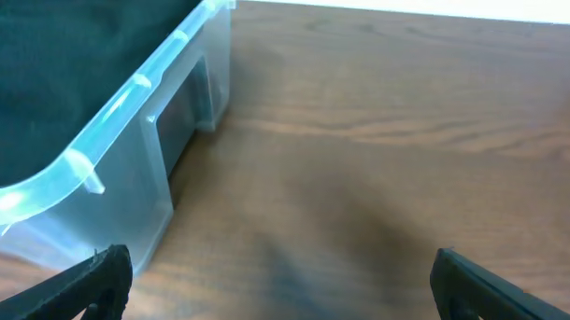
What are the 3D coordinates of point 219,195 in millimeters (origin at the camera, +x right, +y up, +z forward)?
(-59, -32, 270)

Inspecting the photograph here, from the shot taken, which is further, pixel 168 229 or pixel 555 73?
pixel 555 73

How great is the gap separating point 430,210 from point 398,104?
0.150 m

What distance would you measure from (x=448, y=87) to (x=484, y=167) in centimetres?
13.8

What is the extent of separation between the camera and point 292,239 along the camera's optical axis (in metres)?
0.245

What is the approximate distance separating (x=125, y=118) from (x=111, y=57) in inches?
2.42

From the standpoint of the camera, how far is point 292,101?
363 millimetres

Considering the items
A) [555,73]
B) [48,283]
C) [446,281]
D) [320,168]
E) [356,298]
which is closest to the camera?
[48,283]

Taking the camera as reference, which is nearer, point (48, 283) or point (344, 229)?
point (48, 283)

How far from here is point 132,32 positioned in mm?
189

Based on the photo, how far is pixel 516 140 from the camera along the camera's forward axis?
1.099 ft

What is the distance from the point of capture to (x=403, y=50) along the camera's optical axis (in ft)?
1.490

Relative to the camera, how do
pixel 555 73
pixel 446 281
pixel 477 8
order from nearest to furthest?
1. pixel 446 281
2. pixel 555 73
3. pixel 477 8

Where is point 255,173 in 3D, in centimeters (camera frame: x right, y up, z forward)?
(-2.8, -1.2, 28.8)

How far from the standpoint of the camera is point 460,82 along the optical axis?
1.326ft

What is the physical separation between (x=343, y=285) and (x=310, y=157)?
4.99 inches

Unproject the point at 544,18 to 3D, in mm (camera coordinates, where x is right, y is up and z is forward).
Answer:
(456, 249, 534)

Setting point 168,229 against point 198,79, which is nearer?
point 168,229

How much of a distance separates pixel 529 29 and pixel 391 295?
1.826 ft

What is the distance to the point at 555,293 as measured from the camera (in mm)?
226

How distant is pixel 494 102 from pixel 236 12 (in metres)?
0.412

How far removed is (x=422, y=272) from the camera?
23.2cm

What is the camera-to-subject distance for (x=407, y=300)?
0.217 metres
